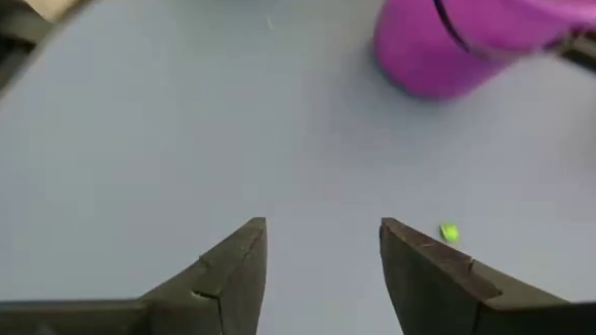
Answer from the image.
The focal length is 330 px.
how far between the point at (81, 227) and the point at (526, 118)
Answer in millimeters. approximately 426 mm
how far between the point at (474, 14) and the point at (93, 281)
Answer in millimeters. approximately 291 mm
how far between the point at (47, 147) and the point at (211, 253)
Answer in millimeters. approximately 210 mm
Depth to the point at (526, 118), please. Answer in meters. approximately 0.363 m
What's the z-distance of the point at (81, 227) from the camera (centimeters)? approximately 20.5 cm
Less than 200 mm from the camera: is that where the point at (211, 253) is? yes
